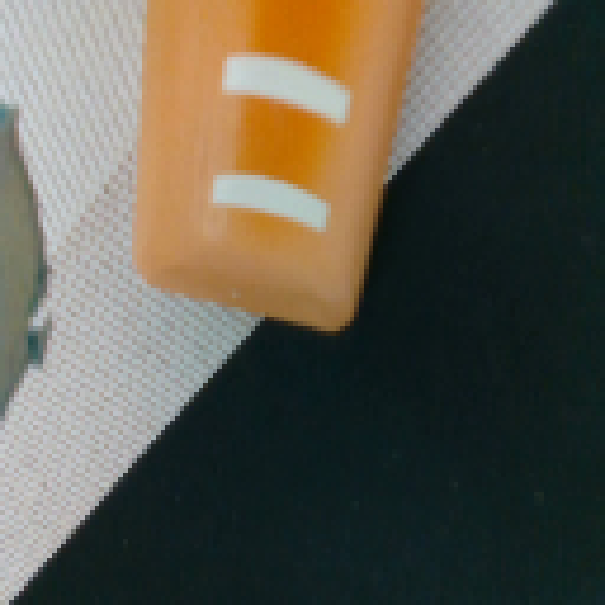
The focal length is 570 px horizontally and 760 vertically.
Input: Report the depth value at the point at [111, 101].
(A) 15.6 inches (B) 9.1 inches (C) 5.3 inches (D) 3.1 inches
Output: C
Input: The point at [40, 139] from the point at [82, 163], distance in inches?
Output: 0.4 inches
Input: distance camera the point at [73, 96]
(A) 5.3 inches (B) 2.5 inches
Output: A
